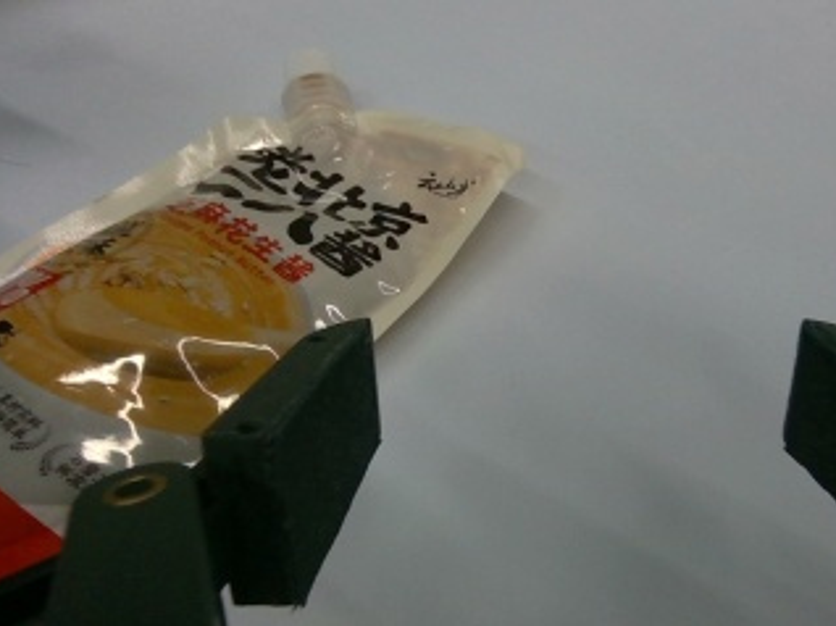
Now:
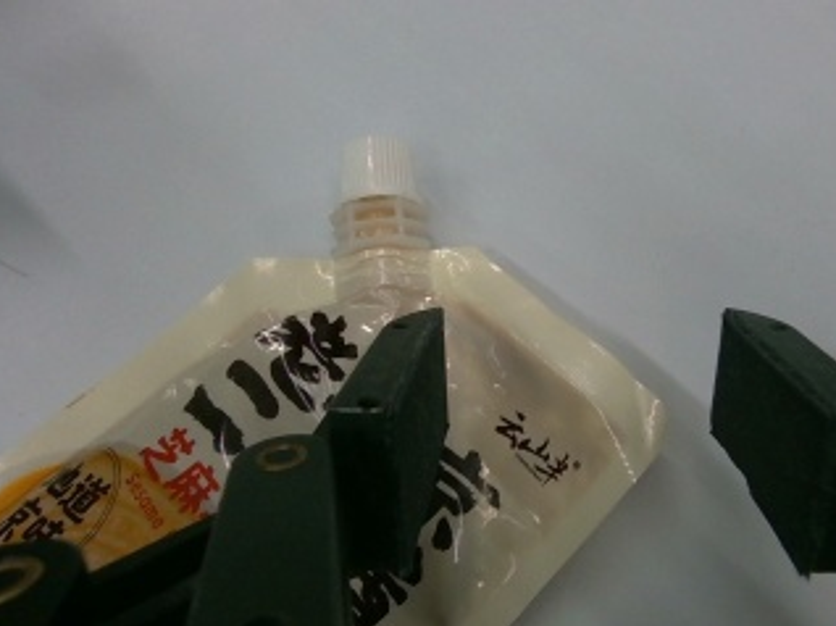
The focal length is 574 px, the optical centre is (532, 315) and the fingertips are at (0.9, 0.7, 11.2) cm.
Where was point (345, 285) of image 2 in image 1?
[298, 130]
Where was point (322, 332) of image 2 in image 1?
[286, 154]
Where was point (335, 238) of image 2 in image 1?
[285, 106]
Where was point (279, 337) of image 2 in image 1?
[254, 160]
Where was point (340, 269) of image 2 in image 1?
[292, 125]
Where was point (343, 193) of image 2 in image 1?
[289, 77]
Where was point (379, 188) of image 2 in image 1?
[318, 70]
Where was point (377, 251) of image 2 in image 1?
[321, 105]
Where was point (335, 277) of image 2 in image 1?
[289, 130]
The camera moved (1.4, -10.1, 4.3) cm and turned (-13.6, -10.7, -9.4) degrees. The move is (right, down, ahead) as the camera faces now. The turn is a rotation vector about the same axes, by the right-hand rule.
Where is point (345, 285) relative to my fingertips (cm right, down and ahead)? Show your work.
Match in image 1: (298, 130)
Lens distortion: small
Corrected for the turn = (298, 130) rotated by (13.6, 10.7, 9.4) degrees = (442, -51)
Parallax in y = -51 - 285 = -336 px
Pixels from centre = -51 - 315 = -366 px
Depth = (focal length * move down - pixels from centre * move ahead) / parallax = (574 * (-10.1) - (-366) * 4.3) / (-336) = (-5797.4 - (-1573.8)) / (-336) = -4223.6 / (-336) = 12.6 cm
Right of the camera = (x - centre x) * depth / focal length = (345 - 532) * 12.6 / 574 = -4.1 cm
Down from the camera = (y - centre y) * depth / focal length = (285 - 315) * 12.6 / 574 = -0.7 cm
Offset = (right, down, depth) - fingertips = (-4.1, -0.7, 12.6) - (0.9, 0.7, 11.2) = (-5.0, -1.4, 1.4) cm
Would the fingertips close on that exact spot? no
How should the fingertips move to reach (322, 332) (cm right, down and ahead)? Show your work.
Match in image 1: (286, 154)
Lens distortion: small
Corrected for the turn = (286, 154) rotated by (13.6, 10.7, 9.4) degrees = (427, -24)
Parallax in y = -24 - 332 = -356 px
Pixels from centre = -24 - 315 = -339 px
Depth = (focal length * move down - pixels from centre * move ahead) / parallax = (574 * (-10.1) - (-339) * 4.3) / (-356) = (-5797.4 - (-1457.7)) / (-356) = -4339.7 / (-356) = 12.2 cm
Right of the camera = (x - centre x) * depth / focal length = (322 - 532) * 12.2 / 574 = -4.5 cm
Down from the camera = (y - centre y) * depth / focal length = (332 - 315) * 12.2 / 574 = 0.4 cm
Offset = (right, down, depth) - fingertips = (-4.5, 0.4, 12.2) - (0.9, 0.7, 11.2) = (-5.4, -0.3, 1.0) cm
Would the fingertips close on that exact spot? no
